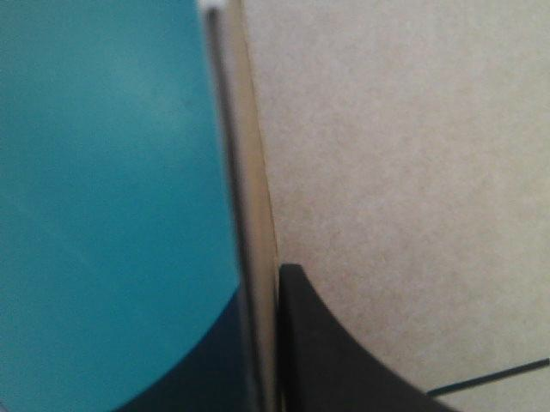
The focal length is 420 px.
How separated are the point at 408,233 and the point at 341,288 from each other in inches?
1.99

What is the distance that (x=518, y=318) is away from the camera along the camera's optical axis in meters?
0.214

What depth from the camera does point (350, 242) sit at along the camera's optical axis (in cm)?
23.6

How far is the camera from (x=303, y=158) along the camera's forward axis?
0.770 ft

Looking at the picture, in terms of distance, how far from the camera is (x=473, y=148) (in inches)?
8.13

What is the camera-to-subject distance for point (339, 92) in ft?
0.729

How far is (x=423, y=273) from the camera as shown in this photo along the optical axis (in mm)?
226

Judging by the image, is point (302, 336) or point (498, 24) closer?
point (302, 336)

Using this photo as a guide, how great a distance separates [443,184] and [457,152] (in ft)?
0.056

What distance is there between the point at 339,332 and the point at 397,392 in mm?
21

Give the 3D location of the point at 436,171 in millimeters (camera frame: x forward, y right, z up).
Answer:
(214, 83, 7)

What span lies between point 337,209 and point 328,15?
10.1 centimetres

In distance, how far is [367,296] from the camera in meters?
0.239

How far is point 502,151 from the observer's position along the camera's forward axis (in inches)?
7.98

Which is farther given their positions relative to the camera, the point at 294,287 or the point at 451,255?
the point at 451,255

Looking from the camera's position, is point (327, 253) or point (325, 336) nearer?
point (325, 336)

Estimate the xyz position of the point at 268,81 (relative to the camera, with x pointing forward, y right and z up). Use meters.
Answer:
(0.233, -0.002, 0.057)
